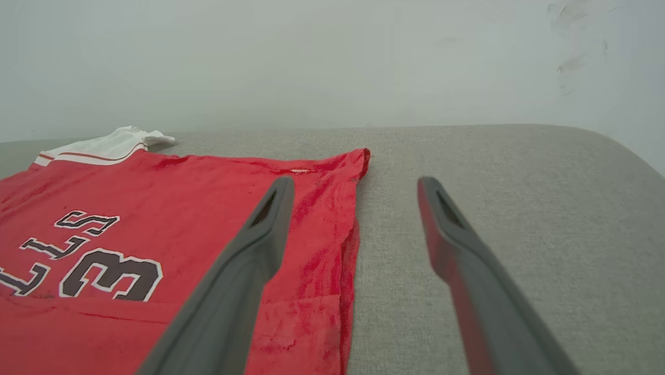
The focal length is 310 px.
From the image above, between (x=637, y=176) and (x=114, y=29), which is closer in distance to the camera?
(x=637, y=176)

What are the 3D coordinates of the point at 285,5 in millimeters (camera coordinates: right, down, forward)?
(-77, -297, 492)

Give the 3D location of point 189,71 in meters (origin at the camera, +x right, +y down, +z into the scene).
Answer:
(-0.268, -0.219, 0.582)

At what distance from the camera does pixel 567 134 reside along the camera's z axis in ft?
1.249

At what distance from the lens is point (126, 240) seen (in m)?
0.280

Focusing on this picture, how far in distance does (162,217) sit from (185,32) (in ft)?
1.299

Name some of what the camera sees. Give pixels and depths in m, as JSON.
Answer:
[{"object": "pale wall", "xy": [327, 32], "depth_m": 0.511}]

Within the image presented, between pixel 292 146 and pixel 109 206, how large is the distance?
20.1 centimetres

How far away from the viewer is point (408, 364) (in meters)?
0.184

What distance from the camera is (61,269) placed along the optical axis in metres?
0.260

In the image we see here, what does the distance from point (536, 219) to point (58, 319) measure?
37.5 centimetres

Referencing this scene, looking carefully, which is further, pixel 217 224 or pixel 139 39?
pixel 139 39

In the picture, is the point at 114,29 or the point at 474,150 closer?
the point at 474,150

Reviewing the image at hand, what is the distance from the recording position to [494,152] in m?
0.343

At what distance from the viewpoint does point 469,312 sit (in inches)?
2.71

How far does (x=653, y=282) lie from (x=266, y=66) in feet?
1.894

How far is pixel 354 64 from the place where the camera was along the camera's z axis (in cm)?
53.9

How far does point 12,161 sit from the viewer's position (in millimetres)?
451
